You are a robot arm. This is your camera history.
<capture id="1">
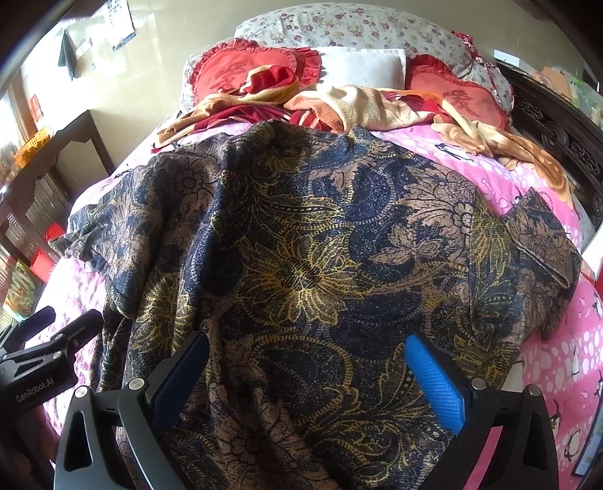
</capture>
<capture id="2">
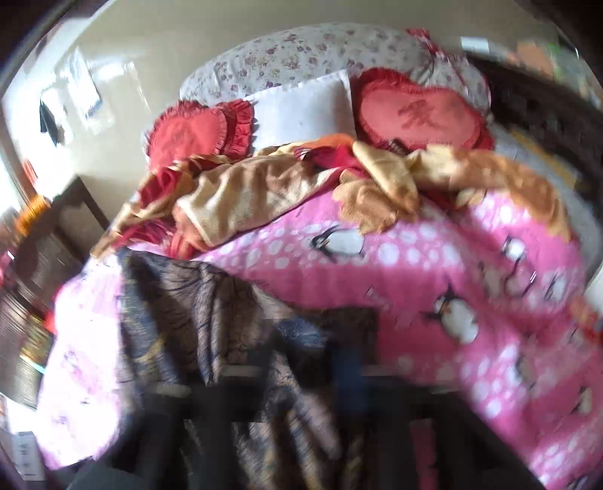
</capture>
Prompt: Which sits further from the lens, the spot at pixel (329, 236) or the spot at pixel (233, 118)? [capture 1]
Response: the spot at pixel (233, 118)

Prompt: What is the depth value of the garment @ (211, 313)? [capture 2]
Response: 14.6 cm

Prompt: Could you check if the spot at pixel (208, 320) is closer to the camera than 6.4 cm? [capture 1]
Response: no

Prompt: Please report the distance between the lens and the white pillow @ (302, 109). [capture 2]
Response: 50.2 cm

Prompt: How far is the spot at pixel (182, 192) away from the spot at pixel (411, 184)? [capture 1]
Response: 21.3 cm

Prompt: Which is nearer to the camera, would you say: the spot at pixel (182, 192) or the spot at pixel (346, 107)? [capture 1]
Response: the spot at pixel (182, 192)

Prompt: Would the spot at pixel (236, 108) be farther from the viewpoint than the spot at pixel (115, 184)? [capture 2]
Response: no

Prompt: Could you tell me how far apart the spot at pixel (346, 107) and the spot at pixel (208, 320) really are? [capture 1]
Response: 28.2 cm

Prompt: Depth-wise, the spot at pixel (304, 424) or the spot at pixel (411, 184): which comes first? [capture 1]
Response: the spot at pixel (304, 424)

